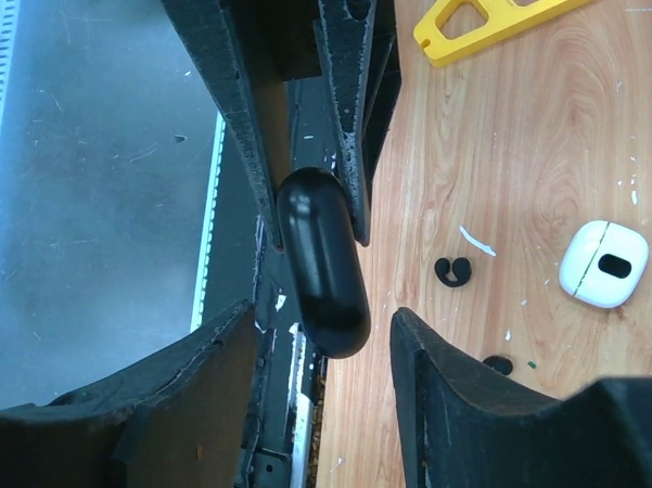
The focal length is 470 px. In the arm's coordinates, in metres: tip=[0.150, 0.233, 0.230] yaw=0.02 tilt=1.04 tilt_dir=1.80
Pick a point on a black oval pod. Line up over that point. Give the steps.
Black oval pod: pixel (315, 221)
Where the gripper would land: (322, 313)
Error right in the image: about 0.000 m
Error up in the image: about 0.029 m
Image right, in the arm's axes = (cos(yaw), sin(yaw)) = (cos(0.02), sin(0.02)) = (1.000, 0.020)
Image up, in the arm's axes = (-sin(yaw), cos(yaw)) = (-0.020, 1.000)
Move = error right * image right + error up * image up = 0.000 * (1.000, 0.020) + 0.029 * (-0.020, 1.000) = (-0.001, 0.029) m
Goal = tip + move = (0.150, 0.233) + (-0.001, 0.029) = (0.149, 0.262) m
Length of the move = sqrt((-0.001)^2 + 0.029^2) = 0.029 m
Lined up before moving (within 0.02 m)? 0.029 >= 0.02, so no
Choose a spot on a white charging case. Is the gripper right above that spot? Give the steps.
White charging case: pixel (604, 260)
Where the gripper would land: (322, 313)
Error right in the image: about 0.114 m
Error up in the image: about 0.033 m
Image right, in the arm's axes = (cos(yaw), sin(yaw)) = (cos(0.02), sin(0.02)) = (1.000, 0.020)
Image up, in the arm's axes = (-sin(yaw), cos(yaw)) = (-0.020, 1.000)
Move = error right * image right + error up * image up = 0.114 * (1.000, 0.020) + 0.033 * (-0.020, 1.000) = (0.113, 0.035) m
Goal = tip + move = (0.150, 0.233) + (0.113, 0.035) = (0.263, 0.268) m
Length of the move = sqrt(0.113^2 + 0.035^2) = 0.118 m
Lined up (within 0.02 m)? 0.118 >= 0.02, so no
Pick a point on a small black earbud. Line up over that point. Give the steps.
Small black earbud: pixel (461, 268)
Where the gripper would land: (322, 313)
Error right in the image: about 0.024 m
Error up in the image: about 0.034 m
Image right, in the arm's axes = (cos(yaw), sin(yaw)) = (cos(0.02), sin(0.02)) = (1.000, 0.020)
Image up, in the arm's axes = (-sin(yaw), cos(yaw)) = (-0.020, 1.000)
Move = error right * image right + error up * image up = 0.024 * (1.000, 0.020) + 0.034 * (-0.020, 1.000) = (0.023, 0.034) m
Goal = tip + move = (0.150, 0.233) + (0.023, 0.034) = (0.173, 0.267) m
Length of the move = sqrt(0.023^2 + 0.034^2) = 0.041 m
Lined up before moving (within 0.02 m)? 0.041 >= 0.02, so no
